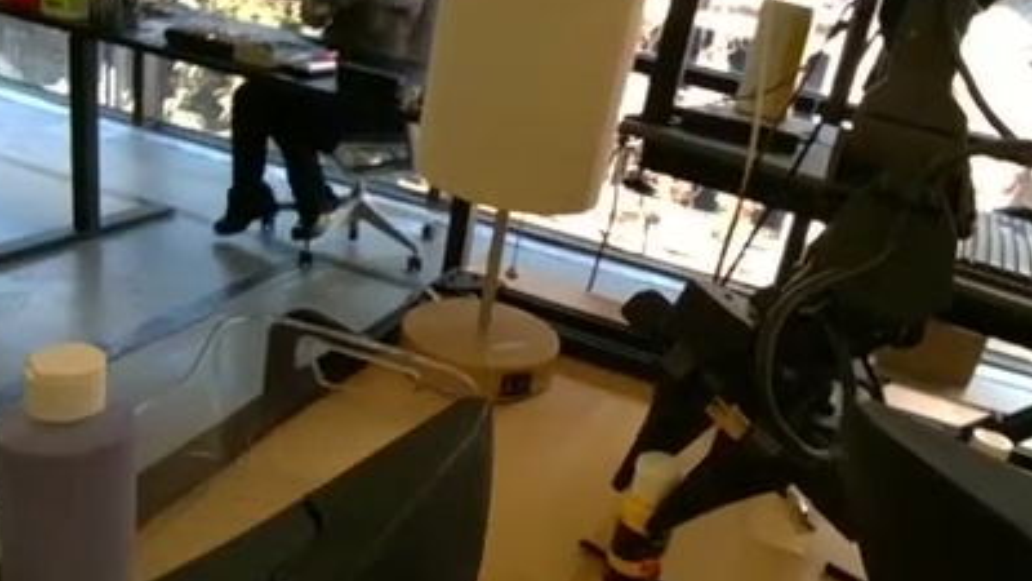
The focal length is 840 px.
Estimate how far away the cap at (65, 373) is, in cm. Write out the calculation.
Actual size ≈ 3.0 cm
Edges: (65, 344), (65, 422)
Size in the image = 422 - 344 = 78 px
Distance from the camera = focal length * actual size / size in the image = 840 * 3.0 / 78 = 32.3 cm
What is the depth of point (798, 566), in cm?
57.7
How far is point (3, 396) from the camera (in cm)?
192.1
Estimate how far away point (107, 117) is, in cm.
392.5
